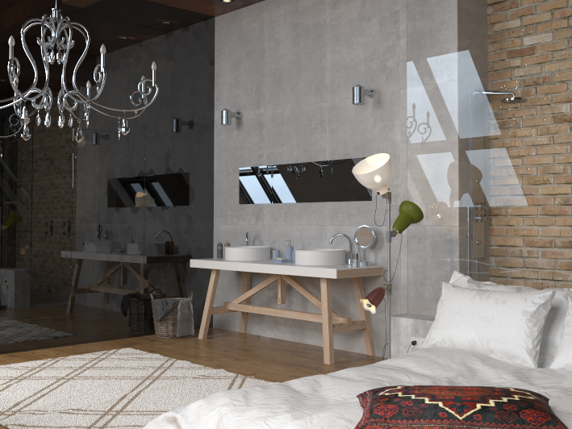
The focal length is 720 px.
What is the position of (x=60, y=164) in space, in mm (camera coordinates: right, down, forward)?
(-2046, -463, 6678)

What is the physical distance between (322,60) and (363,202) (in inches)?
55.7

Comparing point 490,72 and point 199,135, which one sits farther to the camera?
point 199,135

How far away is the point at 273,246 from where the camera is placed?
7043 millimetres

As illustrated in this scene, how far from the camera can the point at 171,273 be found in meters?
7.45

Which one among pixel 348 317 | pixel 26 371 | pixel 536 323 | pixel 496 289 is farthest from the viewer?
pixel 348 317

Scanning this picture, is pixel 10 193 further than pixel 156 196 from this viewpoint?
No

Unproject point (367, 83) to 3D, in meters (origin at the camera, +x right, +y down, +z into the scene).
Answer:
(0.71, -1.14, 6.13)

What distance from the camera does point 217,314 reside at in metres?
7.73

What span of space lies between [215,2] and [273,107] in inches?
50.1

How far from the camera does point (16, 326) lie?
6417mm

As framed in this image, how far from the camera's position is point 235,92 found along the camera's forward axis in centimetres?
752

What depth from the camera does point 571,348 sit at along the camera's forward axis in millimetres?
3423

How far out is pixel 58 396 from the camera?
4755 millimetres

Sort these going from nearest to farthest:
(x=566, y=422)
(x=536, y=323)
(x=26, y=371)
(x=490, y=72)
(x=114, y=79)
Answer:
(x=566, y=422)
(x=536, y=323)
(x=490, y=72)
(x=26, y=371)
(x=114, y=79)

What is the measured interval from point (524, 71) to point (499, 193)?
2.53 feet

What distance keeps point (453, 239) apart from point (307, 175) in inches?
88.3

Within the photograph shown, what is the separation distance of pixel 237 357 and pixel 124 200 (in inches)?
81.1

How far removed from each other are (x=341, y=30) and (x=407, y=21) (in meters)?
1.45

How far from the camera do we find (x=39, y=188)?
655 centimetres

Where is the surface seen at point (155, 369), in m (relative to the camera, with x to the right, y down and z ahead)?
(-0.99, 1.18, 5.56)

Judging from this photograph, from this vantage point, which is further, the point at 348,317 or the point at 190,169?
the point at 190,169

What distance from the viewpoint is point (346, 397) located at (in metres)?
3.04
